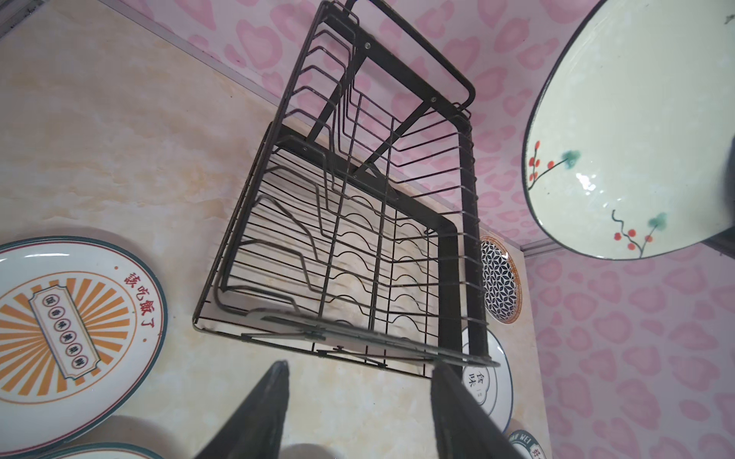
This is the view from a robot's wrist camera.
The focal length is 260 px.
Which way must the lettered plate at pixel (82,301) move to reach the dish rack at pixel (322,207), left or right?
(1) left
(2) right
2
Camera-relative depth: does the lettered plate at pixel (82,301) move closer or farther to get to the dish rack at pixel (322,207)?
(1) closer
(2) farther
2
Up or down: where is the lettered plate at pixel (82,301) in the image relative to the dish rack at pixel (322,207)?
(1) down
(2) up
1
